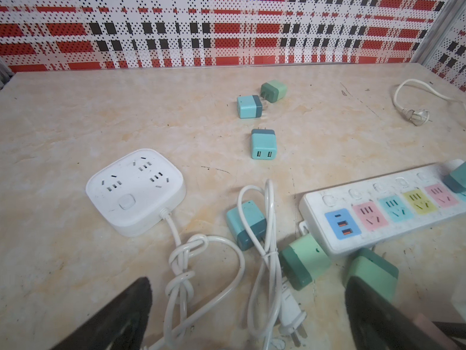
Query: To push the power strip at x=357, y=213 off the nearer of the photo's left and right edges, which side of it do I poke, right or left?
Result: left
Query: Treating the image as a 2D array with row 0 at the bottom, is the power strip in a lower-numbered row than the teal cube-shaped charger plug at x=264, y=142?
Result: yes
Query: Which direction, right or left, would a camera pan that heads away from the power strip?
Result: left
